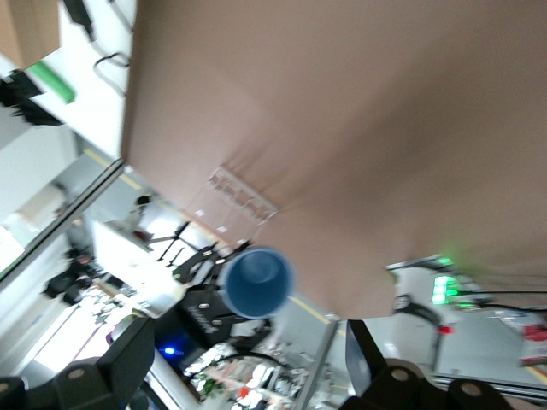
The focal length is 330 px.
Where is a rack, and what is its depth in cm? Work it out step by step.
Pixel: (242, 195)
Edge pixels: (201, 188), (257, 233)
Apparent size = √((257 - 201)² + (233 - 188)²) = 72 px
Actual size ≈ 25.4 cm
Depth = focal length · actual size / apparent size = 330 · 25.4 / 72 = 116.4 cm
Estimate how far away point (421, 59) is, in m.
0.524
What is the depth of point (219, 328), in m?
0.437
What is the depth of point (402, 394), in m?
0.096
